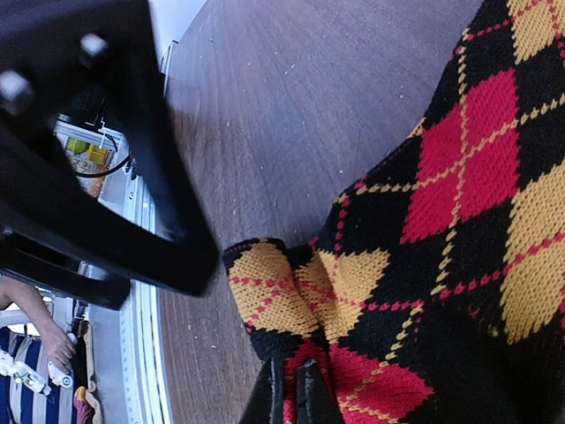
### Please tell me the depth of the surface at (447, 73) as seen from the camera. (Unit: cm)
approx. 7.6cm

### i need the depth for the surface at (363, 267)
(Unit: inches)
approx. 3.3in

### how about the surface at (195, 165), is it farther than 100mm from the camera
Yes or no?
yes

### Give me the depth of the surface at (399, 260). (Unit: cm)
approx. 7.8cm

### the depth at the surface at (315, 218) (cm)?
approx. 11.7cm

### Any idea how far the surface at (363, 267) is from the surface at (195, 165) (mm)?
approx. 175mm

